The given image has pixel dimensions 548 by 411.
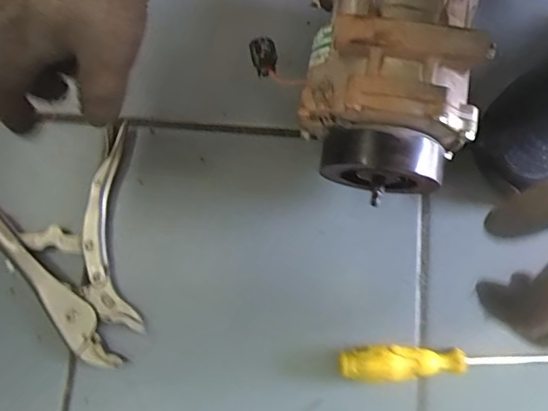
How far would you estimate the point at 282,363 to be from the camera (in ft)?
1.346

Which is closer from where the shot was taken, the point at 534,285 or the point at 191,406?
the point at 534,285

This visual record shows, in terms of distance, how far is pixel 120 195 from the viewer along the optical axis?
438mm

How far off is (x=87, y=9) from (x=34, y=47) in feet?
0.134

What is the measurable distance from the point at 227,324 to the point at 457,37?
0.984ft

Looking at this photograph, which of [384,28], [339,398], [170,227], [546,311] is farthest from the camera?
[170,227]

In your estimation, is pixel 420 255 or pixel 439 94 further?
pixel 420 255

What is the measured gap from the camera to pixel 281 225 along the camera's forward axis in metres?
0.442

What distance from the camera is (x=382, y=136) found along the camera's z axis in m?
0.336

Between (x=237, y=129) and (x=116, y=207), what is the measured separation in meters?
0.134

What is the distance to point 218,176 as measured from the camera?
0.445m

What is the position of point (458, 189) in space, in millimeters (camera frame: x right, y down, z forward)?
(163, -14, 402)

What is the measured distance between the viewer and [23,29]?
28.5 cm

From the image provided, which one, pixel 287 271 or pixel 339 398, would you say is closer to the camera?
pixel 339 398

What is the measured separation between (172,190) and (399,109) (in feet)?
0.742

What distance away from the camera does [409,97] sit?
0.308m

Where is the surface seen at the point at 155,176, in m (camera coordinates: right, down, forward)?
(-0.112, -0.027, 0.444)

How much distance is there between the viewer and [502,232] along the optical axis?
0.303 meters

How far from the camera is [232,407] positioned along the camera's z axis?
15.86 inches

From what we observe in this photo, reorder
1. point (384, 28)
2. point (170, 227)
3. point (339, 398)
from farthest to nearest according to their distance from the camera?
point (170, 227) > point (339, 398) > point (384, 28)

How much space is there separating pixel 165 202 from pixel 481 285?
0.917 ft

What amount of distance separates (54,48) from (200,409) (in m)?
0.304

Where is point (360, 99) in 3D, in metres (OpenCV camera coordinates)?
(0.059, -0.072, 0.313)
